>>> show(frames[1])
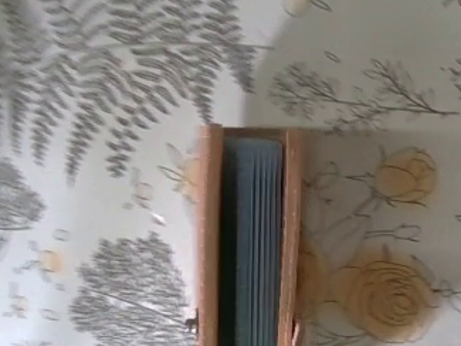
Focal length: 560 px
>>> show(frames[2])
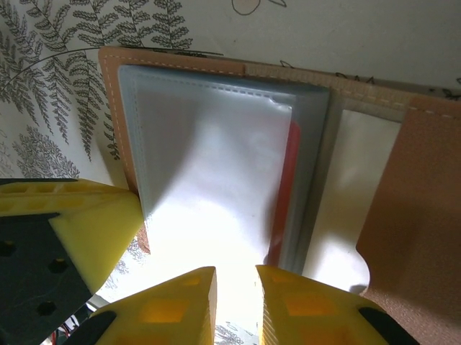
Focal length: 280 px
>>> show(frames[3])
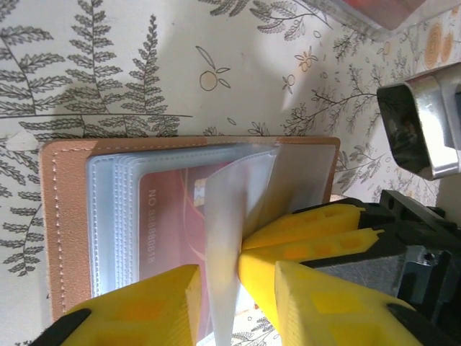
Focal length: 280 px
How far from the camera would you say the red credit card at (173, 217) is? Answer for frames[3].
The red credit card at (173, 217) is at a depth of 10.7 centimetres.
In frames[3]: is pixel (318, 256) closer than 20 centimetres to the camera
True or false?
True.
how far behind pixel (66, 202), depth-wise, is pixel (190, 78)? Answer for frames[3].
Behind pixel (66, 202), at a greater camera distance, sits pixel (190, 78), by 2.2 centimetres.
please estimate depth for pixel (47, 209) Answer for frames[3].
The distance between the lens and pixel (47, 209) is 8.5 centimetres.
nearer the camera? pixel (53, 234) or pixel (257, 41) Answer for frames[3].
Looking at pixel (53, 234) and pixel (257, 41), the camera sits closer to pixel (53, 234).
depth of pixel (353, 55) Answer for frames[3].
The depth of pixel (353, 55) is 17.9 centimetres.
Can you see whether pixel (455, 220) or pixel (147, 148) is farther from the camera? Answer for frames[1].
Depth comparison of pixel (455, 220) and pixel (147, 148): the farther is pixel (147, 148).
